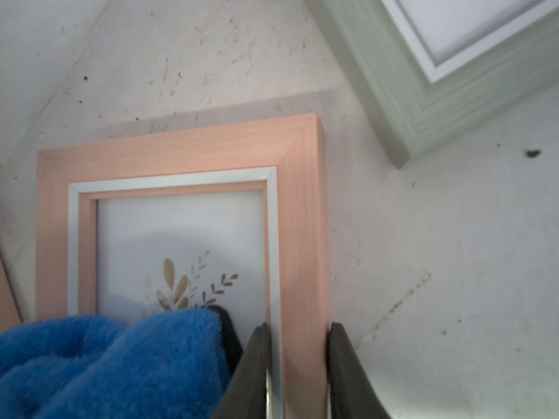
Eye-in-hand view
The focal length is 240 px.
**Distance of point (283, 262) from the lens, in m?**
roughly 0.103 m

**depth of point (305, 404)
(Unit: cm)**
roughly 9.8 cm

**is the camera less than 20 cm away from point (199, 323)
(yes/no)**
yes

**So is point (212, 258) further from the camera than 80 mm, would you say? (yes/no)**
yes

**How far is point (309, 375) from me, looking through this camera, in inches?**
roughly 3.9 in

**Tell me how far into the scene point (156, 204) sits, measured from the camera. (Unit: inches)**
roughly 5.3 in

